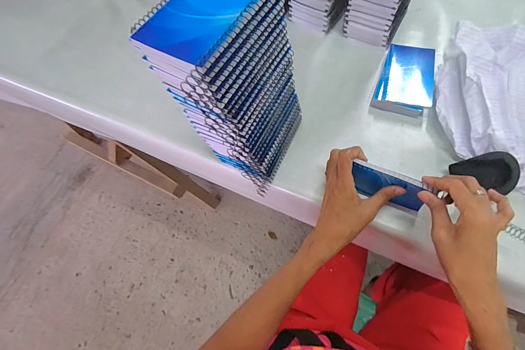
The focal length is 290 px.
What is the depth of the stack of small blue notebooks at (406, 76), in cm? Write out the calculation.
Endpoints: (404, 45), (404, 115)
Real size ≈ 12.7 cm
Size in pixels = 115 - 45 = 70 px
Depth = focal length × real size / size in pixels = 290 × 12.7 / 70 = 52.6 cm
